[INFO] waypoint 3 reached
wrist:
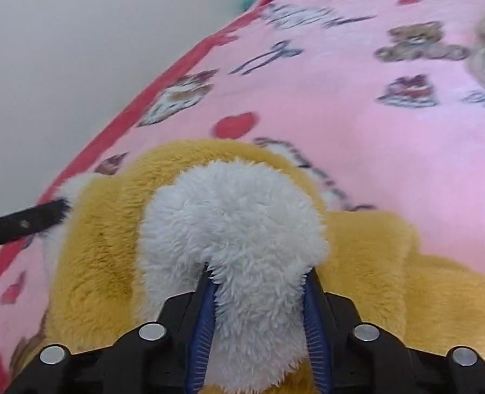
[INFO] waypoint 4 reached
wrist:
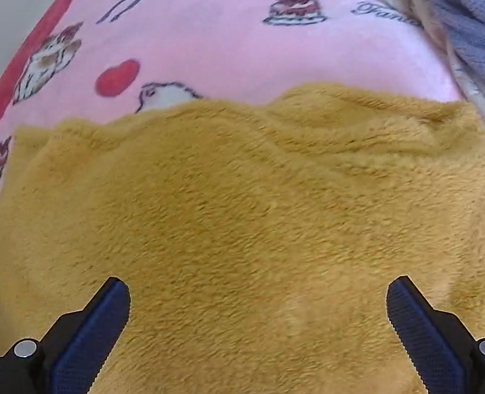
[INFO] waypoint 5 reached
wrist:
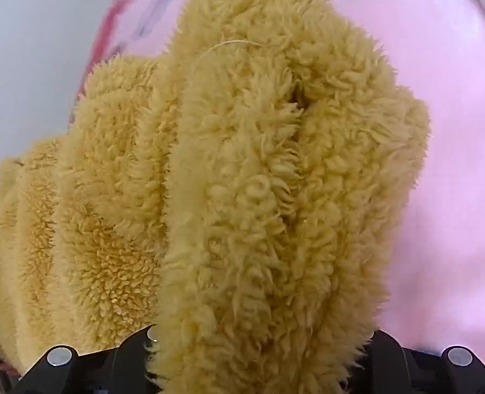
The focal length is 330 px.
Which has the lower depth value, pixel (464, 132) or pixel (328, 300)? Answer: Pixel (328, 300).
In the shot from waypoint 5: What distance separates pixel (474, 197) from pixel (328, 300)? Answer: 0.206 m.
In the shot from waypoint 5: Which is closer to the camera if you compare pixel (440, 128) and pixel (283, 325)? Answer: Pixel (283, 325).
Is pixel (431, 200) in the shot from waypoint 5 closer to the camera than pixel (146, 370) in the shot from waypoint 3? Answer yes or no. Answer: No.
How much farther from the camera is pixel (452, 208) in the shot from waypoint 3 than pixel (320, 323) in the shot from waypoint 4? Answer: 0.149 m.
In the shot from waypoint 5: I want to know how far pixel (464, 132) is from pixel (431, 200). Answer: 0.062 m.
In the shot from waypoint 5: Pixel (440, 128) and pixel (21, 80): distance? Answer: 1.154 m.
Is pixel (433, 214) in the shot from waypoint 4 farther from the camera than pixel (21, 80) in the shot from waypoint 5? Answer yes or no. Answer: No.
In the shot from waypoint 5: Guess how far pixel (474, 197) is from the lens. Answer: 0.204 m.
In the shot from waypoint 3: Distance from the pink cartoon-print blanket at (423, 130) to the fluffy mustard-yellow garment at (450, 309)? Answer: 0.293 m.
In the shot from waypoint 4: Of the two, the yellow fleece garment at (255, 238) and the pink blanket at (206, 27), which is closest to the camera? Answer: The yellow fleece garment.
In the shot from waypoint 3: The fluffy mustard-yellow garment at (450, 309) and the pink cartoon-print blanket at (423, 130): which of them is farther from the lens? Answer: The pink cartoon-print blanket.
